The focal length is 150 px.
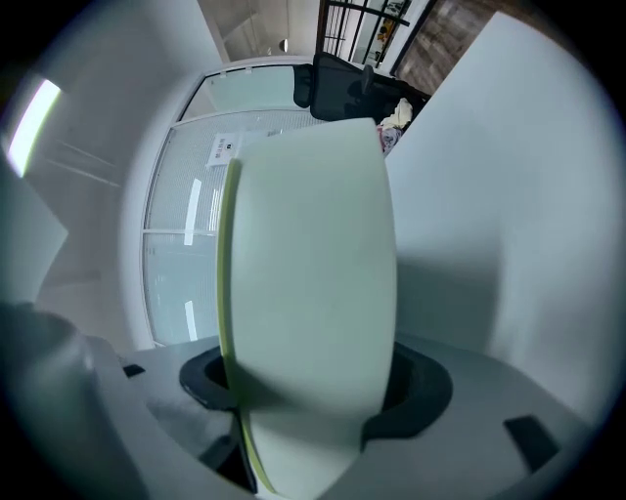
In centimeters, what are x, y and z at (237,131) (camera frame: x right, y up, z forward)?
(-58.7, 94.7, 87.9)

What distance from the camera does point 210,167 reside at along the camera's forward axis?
34.62 inches

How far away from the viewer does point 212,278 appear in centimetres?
91.2

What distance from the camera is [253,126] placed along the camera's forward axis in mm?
888

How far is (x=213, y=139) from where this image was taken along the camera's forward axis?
867 mm

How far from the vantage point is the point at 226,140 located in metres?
0.88

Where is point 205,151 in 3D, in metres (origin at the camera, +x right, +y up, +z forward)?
(-0.834, 0.792, 0.868)

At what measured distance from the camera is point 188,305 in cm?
90.2

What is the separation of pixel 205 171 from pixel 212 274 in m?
0.77

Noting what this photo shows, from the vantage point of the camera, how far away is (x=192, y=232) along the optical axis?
0.89 metres

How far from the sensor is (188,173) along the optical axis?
0.86 meters

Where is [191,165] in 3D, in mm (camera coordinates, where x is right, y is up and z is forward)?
(-955, 690, 863)

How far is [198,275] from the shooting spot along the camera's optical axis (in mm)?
904

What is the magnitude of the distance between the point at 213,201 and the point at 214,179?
0.17 metres
